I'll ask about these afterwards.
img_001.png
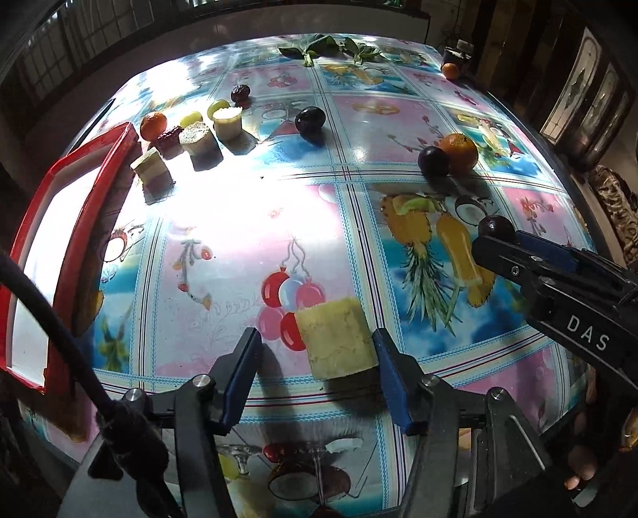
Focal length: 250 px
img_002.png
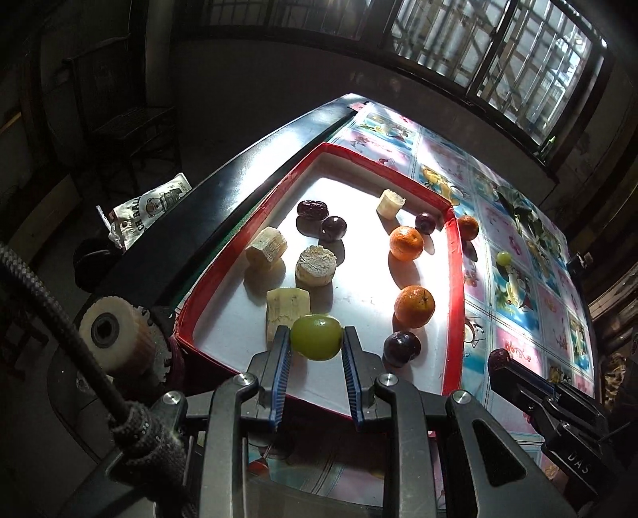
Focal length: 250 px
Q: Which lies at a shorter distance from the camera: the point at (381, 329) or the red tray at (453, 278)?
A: The point at (381, 329)
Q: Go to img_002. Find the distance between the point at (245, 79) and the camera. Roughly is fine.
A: ~45 inches
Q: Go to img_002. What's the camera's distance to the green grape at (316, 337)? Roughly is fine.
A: ~4 inches
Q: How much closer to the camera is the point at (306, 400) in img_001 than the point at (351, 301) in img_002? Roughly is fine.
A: 4 inches
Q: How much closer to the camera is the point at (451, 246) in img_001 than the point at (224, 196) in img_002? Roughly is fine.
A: 4 inches
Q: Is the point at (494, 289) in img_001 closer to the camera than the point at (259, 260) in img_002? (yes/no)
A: Yes
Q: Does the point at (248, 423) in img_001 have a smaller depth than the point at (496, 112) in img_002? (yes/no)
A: Yes
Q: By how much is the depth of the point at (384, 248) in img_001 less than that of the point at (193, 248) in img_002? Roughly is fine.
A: 2 inches
